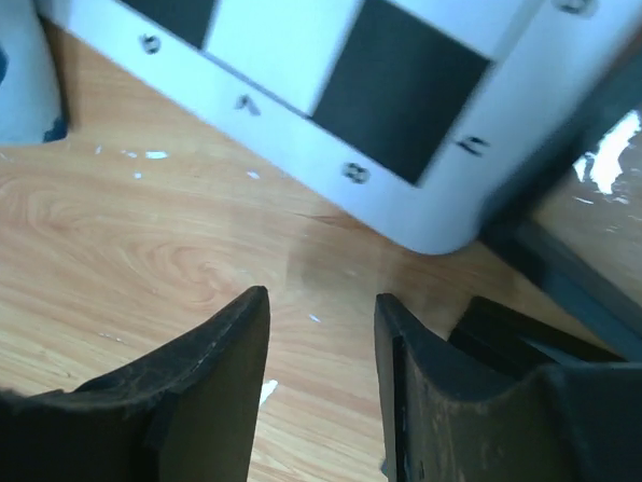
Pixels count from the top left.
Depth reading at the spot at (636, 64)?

9.7 centimeters, roughly.

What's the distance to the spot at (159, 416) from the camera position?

The depth is 6.2 centimeters.

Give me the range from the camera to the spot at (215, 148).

Maybe 15.1 centimeters.

